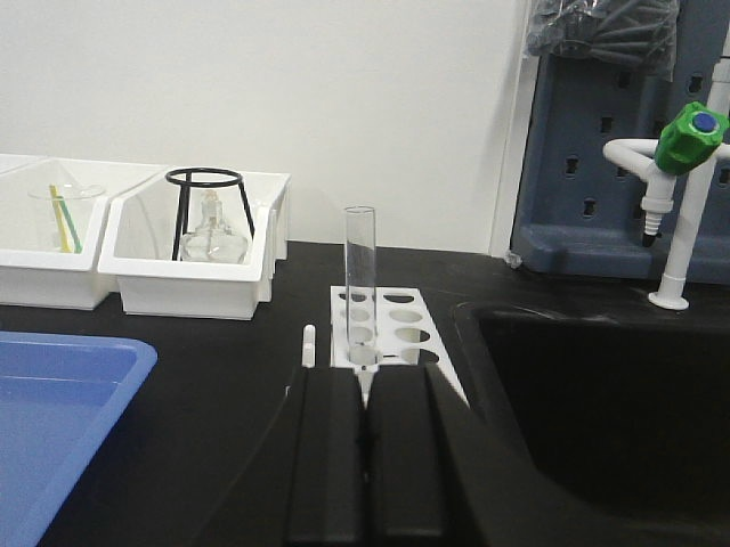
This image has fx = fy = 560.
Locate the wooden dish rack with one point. I can't find the wooden dish rack in this picture.
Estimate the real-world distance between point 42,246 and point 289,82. Straight-line distance, point 42,246 to point 289,82: 36.2 centimetres.
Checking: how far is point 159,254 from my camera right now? The depth of point 159,254 is 65.5 centimetres.
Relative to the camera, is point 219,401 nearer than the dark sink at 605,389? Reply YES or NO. YES
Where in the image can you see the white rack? 402,311
